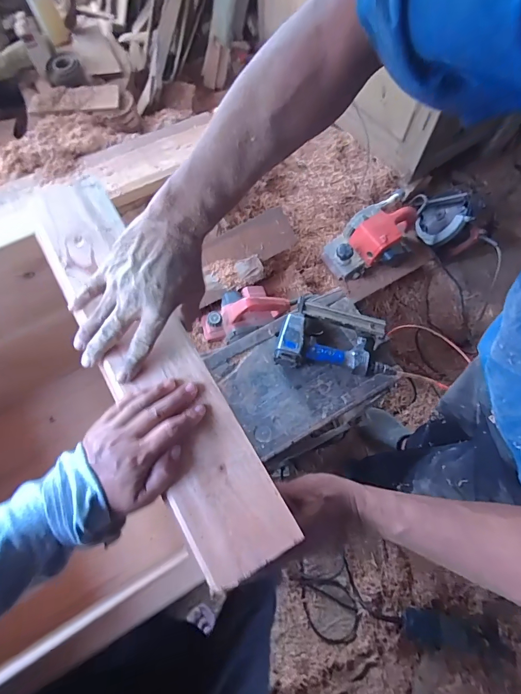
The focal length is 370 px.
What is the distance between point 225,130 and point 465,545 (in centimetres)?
40.6

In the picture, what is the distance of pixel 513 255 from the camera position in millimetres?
1442

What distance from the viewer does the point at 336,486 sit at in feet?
1.292

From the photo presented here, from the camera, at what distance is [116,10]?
2.084 meters

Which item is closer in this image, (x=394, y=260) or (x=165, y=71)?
(x=394, y=260)

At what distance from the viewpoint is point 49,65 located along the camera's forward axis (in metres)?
1.640

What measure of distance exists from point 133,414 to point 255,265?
33.48 inches

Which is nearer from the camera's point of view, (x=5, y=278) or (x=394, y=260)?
(x=5, y=278)

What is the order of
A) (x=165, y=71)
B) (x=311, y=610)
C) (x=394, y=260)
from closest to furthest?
(x=311, y=610)
(x=394, y=260)
(x=165, y=71)

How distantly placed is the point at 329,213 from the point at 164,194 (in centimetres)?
117.1

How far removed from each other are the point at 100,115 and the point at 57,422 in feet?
4.200

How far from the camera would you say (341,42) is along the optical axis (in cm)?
27.8

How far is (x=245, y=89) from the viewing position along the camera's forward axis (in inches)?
11.63

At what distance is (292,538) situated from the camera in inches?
12.98

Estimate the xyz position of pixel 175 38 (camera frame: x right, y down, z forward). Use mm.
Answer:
(-397, -1440, 1742)

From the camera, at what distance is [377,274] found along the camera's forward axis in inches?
49.74

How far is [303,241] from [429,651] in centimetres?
129.4

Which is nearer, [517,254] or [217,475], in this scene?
[217,475]

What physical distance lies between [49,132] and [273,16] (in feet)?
3.196

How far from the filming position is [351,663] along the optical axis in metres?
1.047

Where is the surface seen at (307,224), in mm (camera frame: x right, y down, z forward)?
(172, -447, 1356)

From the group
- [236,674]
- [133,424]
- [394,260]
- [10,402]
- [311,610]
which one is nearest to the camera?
[133,424]

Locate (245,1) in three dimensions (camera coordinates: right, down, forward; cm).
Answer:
(-6.2, -146.5, 158.0)
